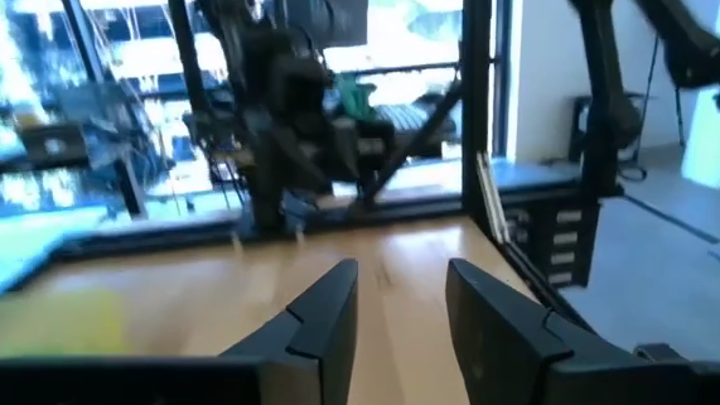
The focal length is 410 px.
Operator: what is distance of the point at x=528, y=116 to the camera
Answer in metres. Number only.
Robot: 3.125
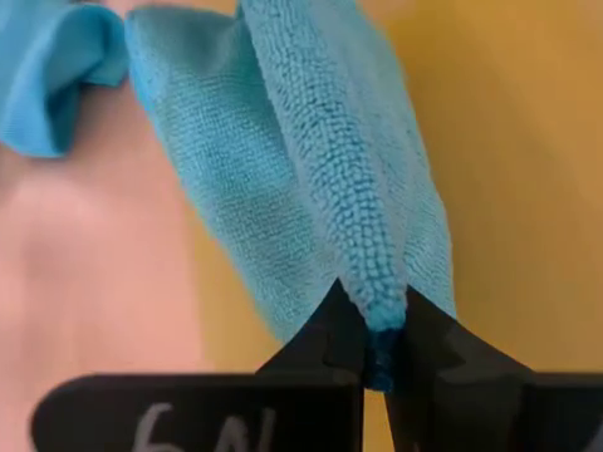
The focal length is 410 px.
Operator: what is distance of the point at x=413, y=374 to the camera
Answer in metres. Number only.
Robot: 0.067
